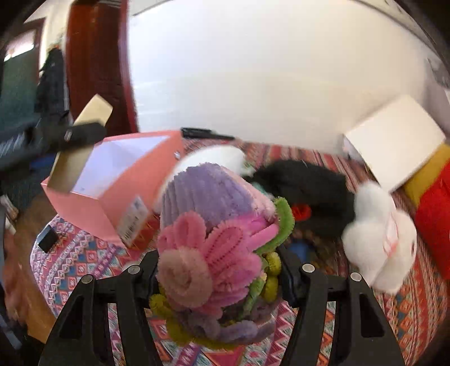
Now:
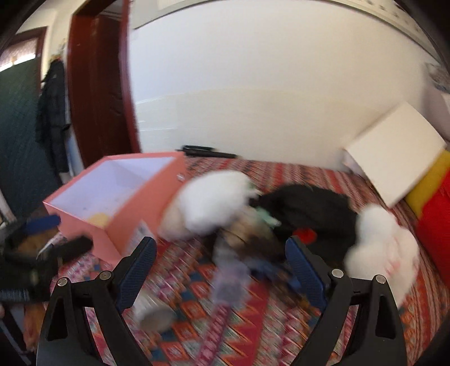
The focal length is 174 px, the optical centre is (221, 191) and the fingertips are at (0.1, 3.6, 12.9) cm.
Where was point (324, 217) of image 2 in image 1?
[319, 192]
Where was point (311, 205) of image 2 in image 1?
[305, 180]
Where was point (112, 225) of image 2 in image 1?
[107, 197]
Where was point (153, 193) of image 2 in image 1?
[149, 168]
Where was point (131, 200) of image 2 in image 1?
[126, 173]
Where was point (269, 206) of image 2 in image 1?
[264, 181]
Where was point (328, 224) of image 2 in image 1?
[323, 199]
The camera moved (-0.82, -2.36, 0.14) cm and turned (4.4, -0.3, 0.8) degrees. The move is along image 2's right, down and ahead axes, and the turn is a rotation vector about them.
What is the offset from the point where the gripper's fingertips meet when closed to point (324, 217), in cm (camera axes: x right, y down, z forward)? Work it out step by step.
Same point in image 1: (319, 192)
Lens distortion: too large to triangulate
Estimated depth ≈ 25.6 cm
Right of the camera ≈ 17.5 cm
Down from the camera ≈ 4.4 cm
From the fingertips = (right, down, depth) − fingertips = (17.5, 4.4, 25.6) − (0.1, 3.6, 12.9) = (17.4, 0.8, 12.7) cm
Between the fingers? no
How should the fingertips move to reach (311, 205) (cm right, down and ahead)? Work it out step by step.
Same point in image 1: (305, 180)
Lens distortion: too large to triangulate
Estimated depth ≈ 27.1 cm
Right of the camera ≈ 15.6 cm
Down from the camera ≈ 2.5 cm
From the fingertips = (right, down, depth) − fingertips = (15.6, 2.5, 27.1) − (0.1, 3.6, 12.9) = (15.5, -1.1, 14.2) cm
Between the fingers? no
